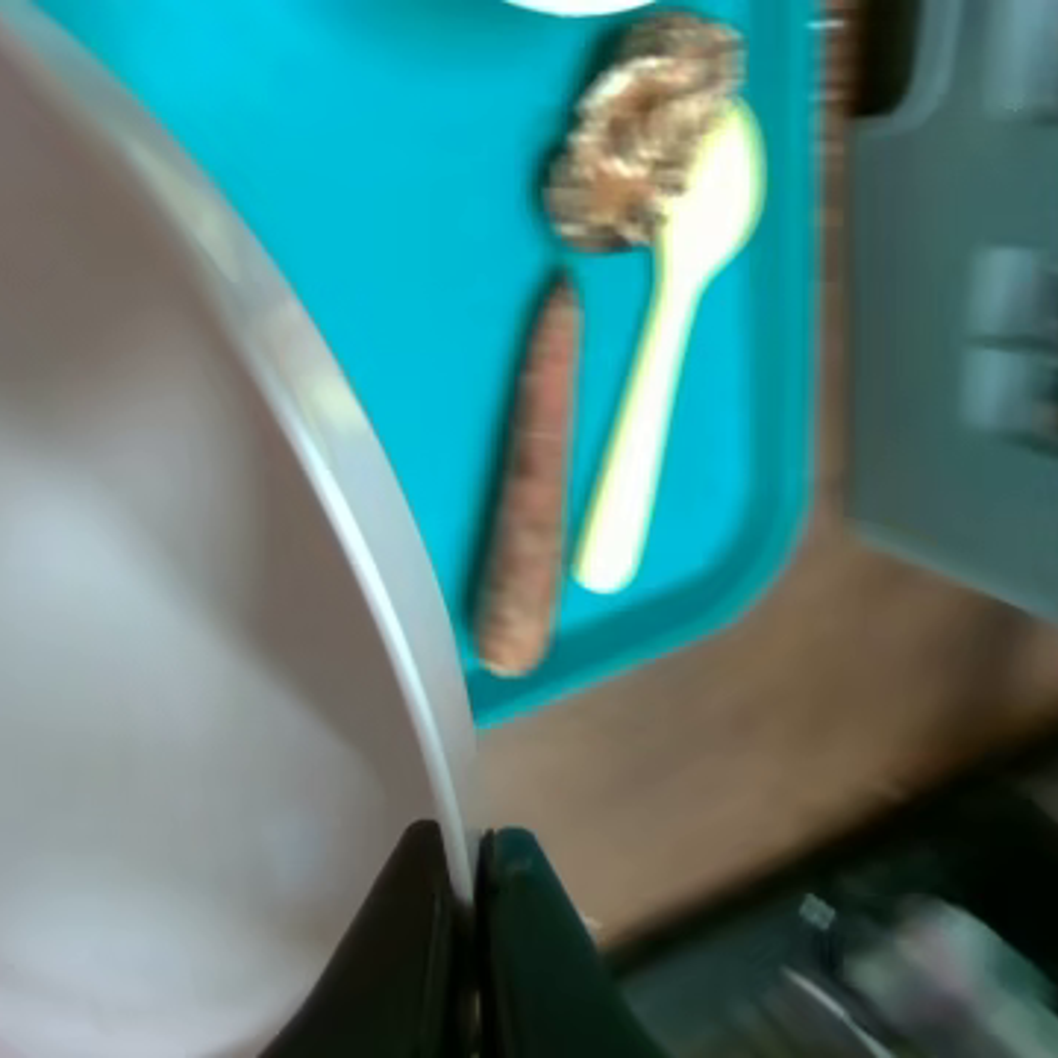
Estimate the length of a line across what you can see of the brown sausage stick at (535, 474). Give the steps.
True size ≈ 12.2 cm
Edges: (507, 675), (564, 277)
Apparent size = √((564 - 507)² + (675 - 277)²) = 402 px
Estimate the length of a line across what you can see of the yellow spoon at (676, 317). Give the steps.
True size ≈ 15.5 cm
Edges: (584, 585), (748, 110)
Apparent size = √((748 - 584)² + (585 - 110)²) = 503 px
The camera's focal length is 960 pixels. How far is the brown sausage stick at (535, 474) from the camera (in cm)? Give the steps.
Distance from the camera = focal length × true size / apparent size = 960 × 12.2 / 402 = 29.1 cm
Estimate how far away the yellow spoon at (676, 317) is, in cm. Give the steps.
Distance from the camera = focal length × true size / apparent size = 960 × 15.5 / 503 = 29.6 cm
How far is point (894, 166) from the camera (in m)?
0.297
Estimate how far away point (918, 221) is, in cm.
29.7
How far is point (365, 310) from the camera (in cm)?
26.2
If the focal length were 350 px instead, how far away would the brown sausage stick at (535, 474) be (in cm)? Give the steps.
Distance from the camera = focal length × true size / apparent size = 350 × 12.2 / 402 = 10.6 cm
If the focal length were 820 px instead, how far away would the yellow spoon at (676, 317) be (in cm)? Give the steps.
Distance from the camera = focal length × true size / apparent size = 820 × 15.5 / 503 = 25.3 cm
